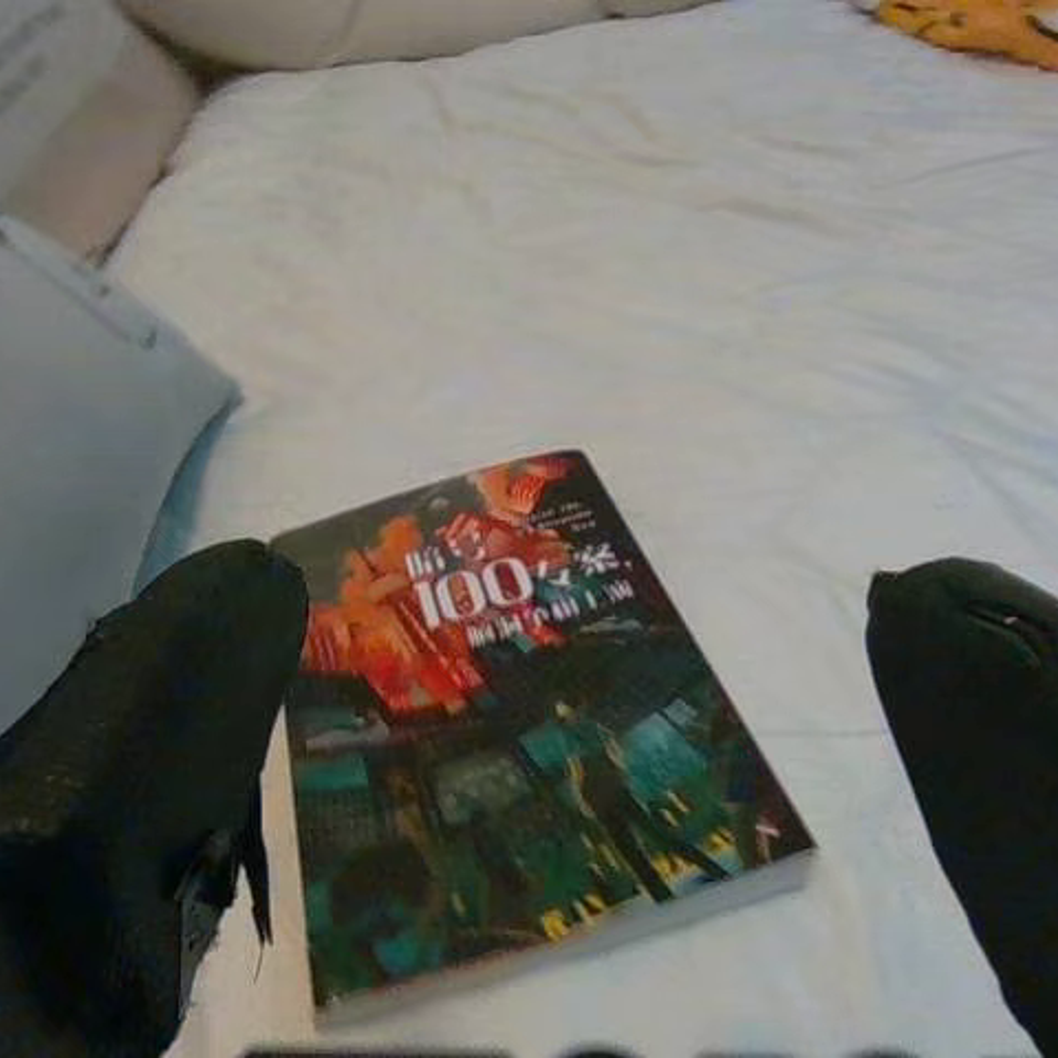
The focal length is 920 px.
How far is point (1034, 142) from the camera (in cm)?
67.3
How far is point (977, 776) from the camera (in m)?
0.081
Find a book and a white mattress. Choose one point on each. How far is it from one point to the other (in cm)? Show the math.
Book: at (532, 772), depth ≈ 29.3 cm
White mattress: at (858, 296), depth ≈ 53.1 cm
Difference across the image ≈ 28.9 cm
Depth difference = 53.1 − 29.3 = 23.8 cm
Distance = √(difference across the image² + depth difference²) = √(28.9² + 23.8²) = 37.4 cm
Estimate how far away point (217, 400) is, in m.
0.472
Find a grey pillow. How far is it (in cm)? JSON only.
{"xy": [7, 413], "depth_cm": 30.1}
